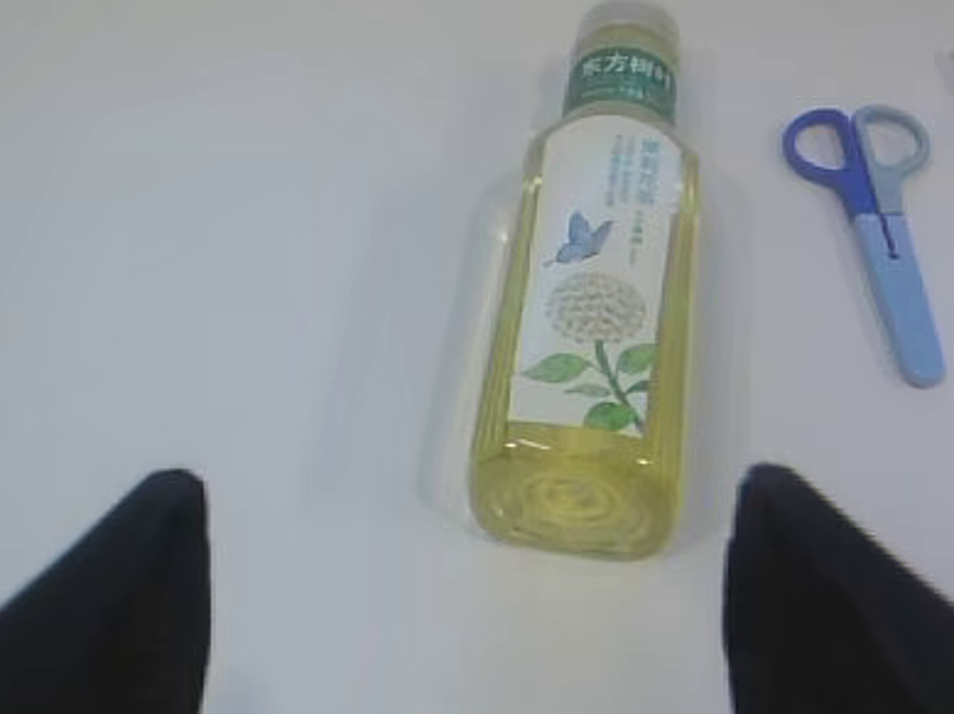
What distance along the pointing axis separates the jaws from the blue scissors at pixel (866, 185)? 32.5 cm
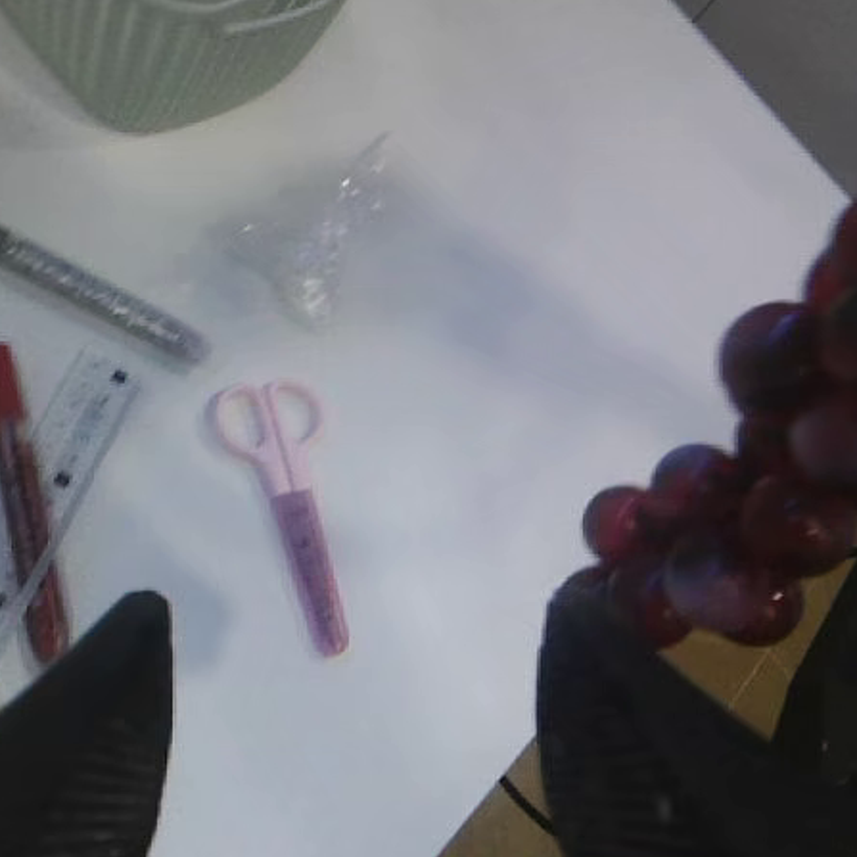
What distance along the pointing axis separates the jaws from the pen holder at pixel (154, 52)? 32.6 cm
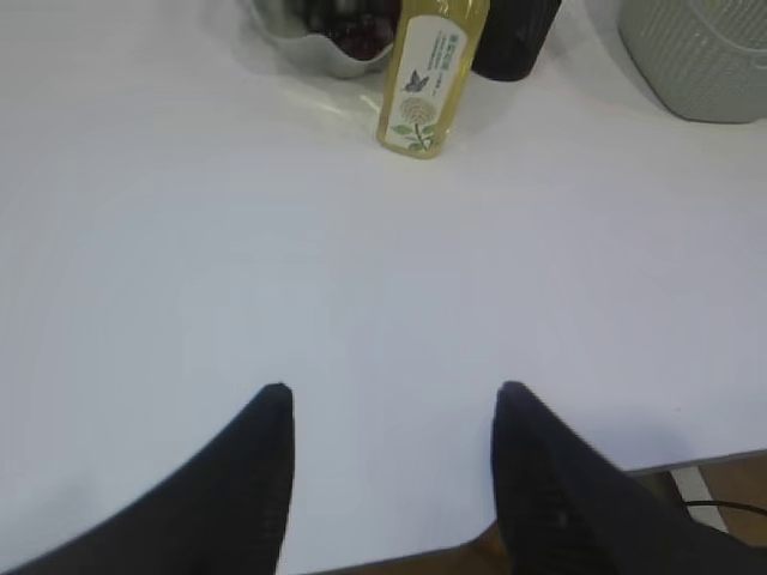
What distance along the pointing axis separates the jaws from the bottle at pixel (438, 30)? 34.2 cm
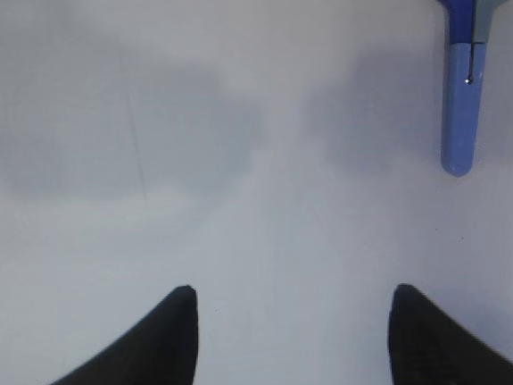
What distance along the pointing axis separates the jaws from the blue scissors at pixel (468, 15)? 14.1 cm
